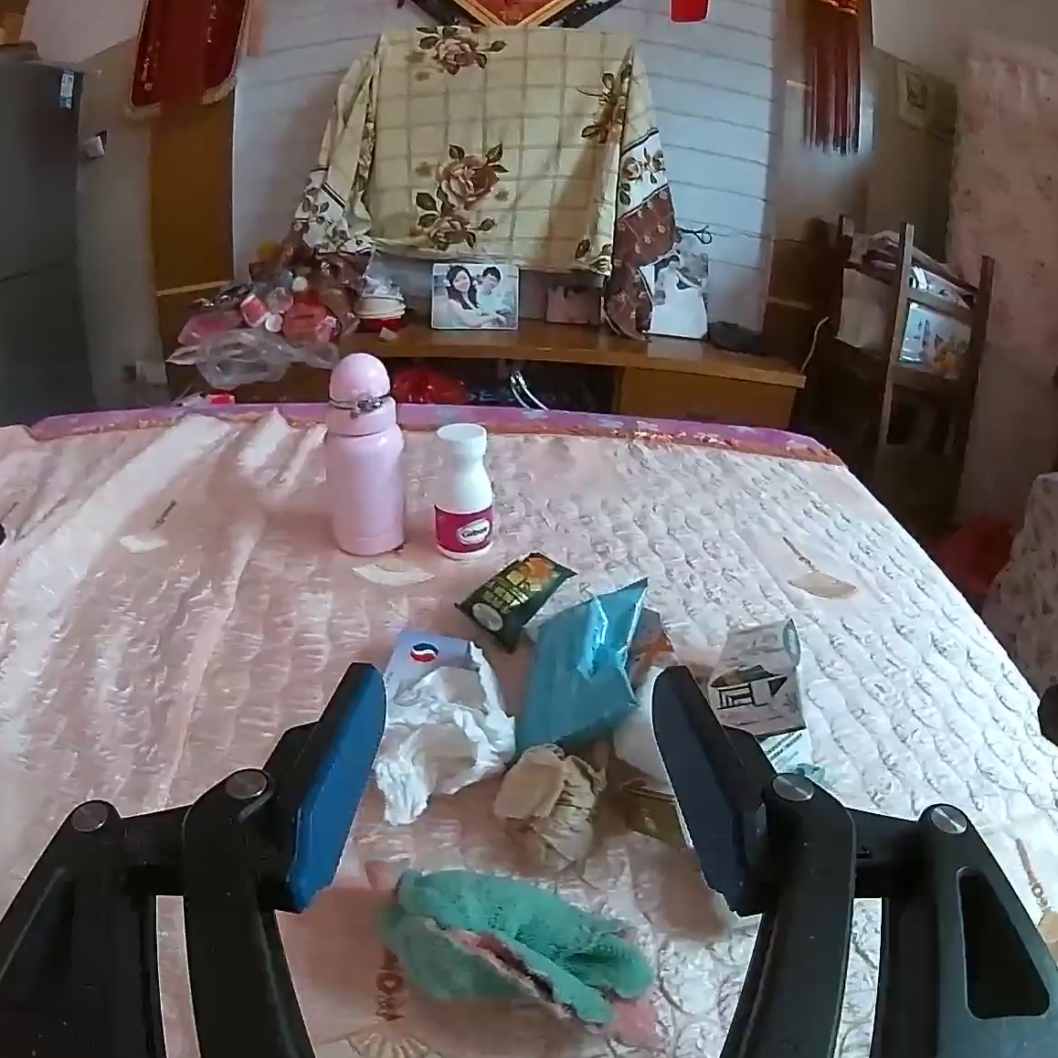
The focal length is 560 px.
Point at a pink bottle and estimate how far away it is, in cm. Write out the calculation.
Pixel: (365, 442)
Opposite edges: (324, 454), (401, 453)
Span in pixels = √((401 - 324)² + (454 - 453)²) = 77 px
True span ≈ 6.2 cm
Distance from the camera = focal length · true span / span in pixels = 560 · 6.2 / 77 = 45.1 cm
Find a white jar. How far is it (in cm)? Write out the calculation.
Pixel: (461, 488)
Opposite edges: (464, 423), (464, 558)
Span in pixels = 558 - 423 = 135 px
True span ≈ 11.1 cm
Distance from the camera = focal length · true span / span in pixels = 560 · 11.1 / 135 = 46.0 cm
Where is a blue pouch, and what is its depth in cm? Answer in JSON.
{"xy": [578, 690], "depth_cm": 28.4}
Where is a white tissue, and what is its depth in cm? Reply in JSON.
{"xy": [446, 735], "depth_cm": 25.5}
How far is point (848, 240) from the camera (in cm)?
132.8
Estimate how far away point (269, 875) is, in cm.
6.0
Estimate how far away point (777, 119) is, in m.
1.259
